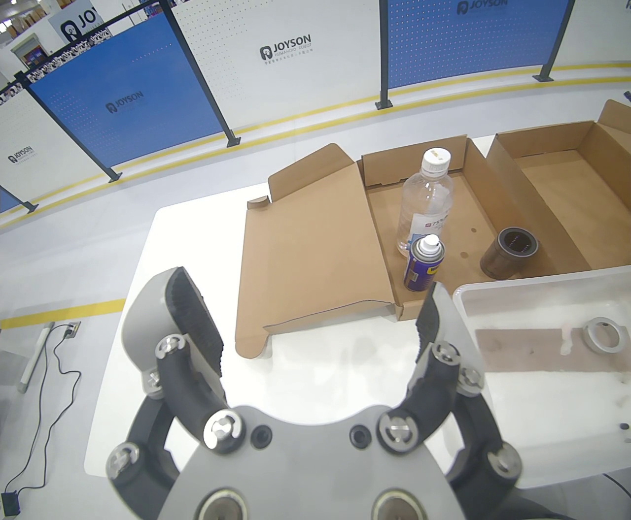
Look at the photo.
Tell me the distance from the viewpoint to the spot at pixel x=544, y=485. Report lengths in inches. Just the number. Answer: 7.9
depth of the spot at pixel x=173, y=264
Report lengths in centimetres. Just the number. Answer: 52.7
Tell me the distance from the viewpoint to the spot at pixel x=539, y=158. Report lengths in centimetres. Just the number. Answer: 45.4
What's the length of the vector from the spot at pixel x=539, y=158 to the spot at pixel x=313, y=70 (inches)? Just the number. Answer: 82.0
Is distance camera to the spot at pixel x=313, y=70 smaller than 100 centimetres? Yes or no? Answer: No
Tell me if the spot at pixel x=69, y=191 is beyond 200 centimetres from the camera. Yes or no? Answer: Yes
